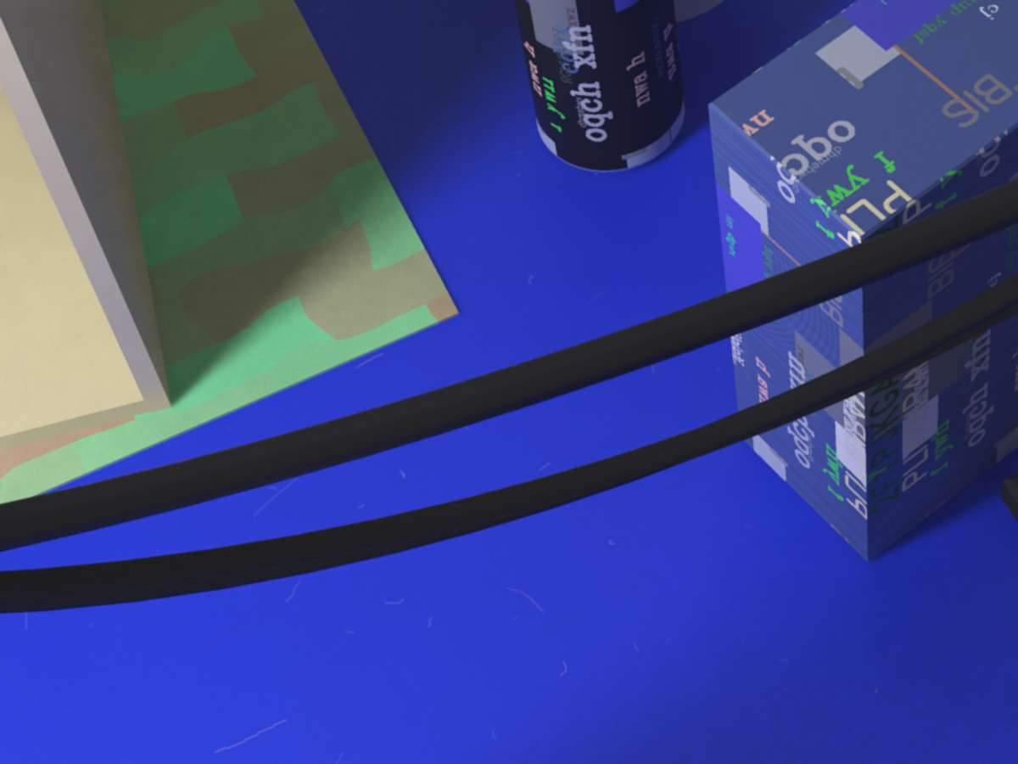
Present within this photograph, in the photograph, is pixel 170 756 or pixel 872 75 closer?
pixel 872 75

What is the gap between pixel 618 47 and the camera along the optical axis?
0.852 m

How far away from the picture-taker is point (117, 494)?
540 mm

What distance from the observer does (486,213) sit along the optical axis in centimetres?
90.8

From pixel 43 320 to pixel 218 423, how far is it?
0.248ft

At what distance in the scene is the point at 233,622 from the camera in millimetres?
832

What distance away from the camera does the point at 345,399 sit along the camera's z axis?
34.38 inches

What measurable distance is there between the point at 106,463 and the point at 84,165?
112 millimetres

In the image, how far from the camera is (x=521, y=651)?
0.813 meters

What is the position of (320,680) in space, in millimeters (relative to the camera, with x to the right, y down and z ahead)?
(-60, 94, 816)

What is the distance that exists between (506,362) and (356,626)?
108 millimetres

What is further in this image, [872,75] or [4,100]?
[4,100]

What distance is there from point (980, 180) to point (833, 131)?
0.041m

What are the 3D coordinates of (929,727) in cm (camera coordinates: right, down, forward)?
(12.7, 10.4, 78.1)

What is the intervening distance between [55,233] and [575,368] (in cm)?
38.7

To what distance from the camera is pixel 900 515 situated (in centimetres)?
80.6

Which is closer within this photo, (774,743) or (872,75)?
(872,75)

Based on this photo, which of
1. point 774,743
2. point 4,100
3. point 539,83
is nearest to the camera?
point 774,743

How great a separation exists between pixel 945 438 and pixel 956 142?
134mm

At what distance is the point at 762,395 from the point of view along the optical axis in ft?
2.635

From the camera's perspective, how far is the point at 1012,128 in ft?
2.242

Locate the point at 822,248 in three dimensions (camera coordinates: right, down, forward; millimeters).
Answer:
(84, -36, 694)

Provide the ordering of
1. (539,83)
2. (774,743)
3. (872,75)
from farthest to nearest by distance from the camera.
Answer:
(539,83)
(774,743)
(872,75)
